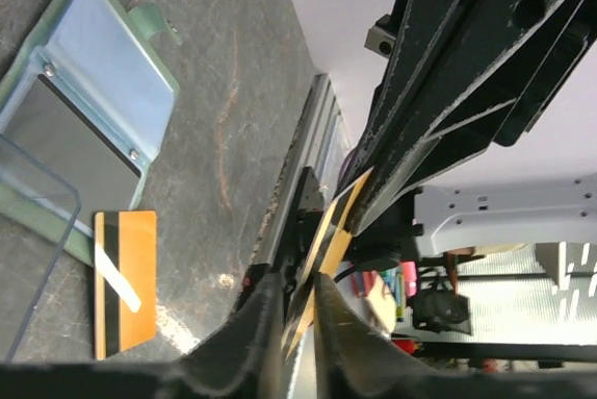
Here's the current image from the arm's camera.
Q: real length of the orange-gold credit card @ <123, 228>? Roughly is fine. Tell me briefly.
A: It measures roughly 85 millimetres.
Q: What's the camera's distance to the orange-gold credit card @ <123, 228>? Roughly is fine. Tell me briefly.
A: Approximately 277 millimetres.
